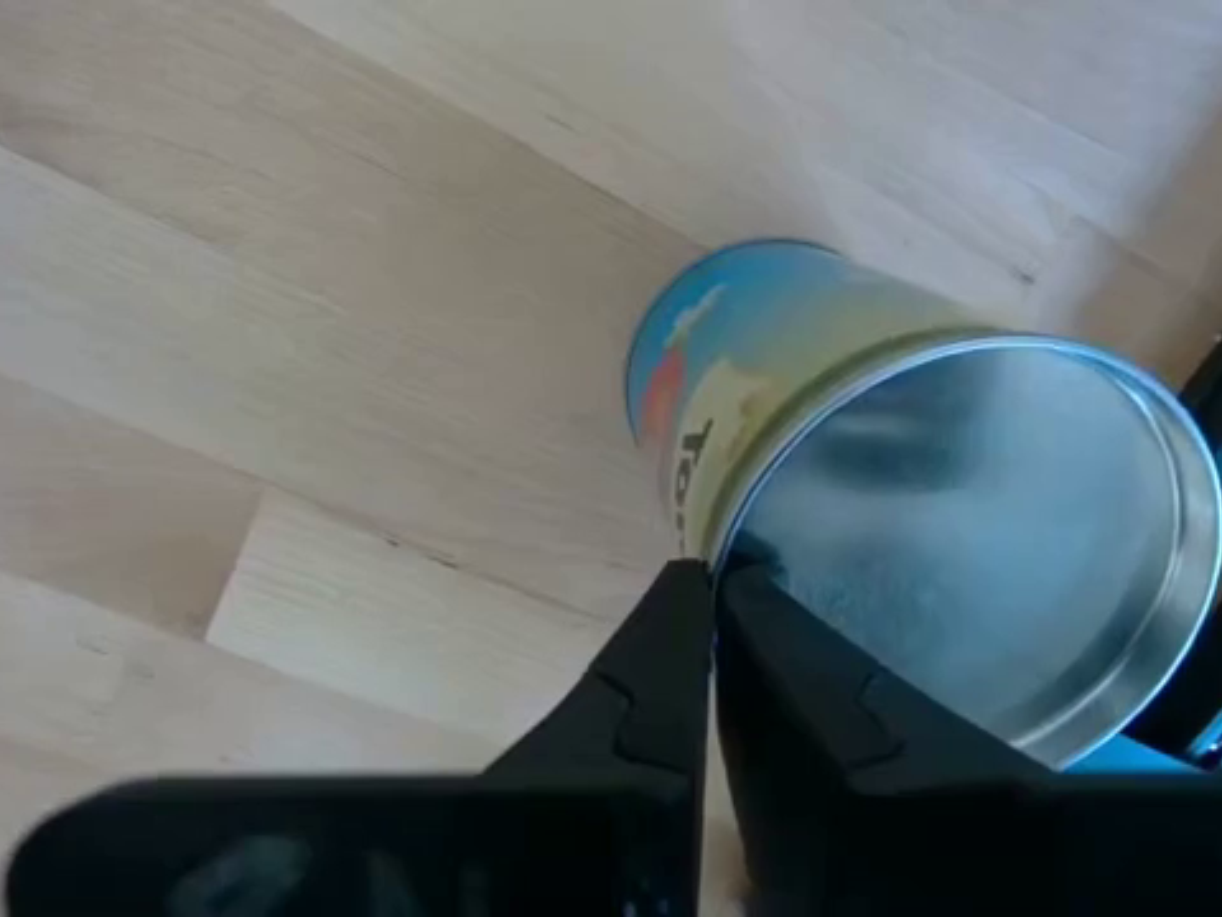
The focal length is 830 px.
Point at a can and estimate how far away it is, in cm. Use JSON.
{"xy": [961, 475], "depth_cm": 12.3}
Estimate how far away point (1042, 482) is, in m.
0.122
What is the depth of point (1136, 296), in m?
0.193
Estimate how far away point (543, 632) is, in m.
0.212
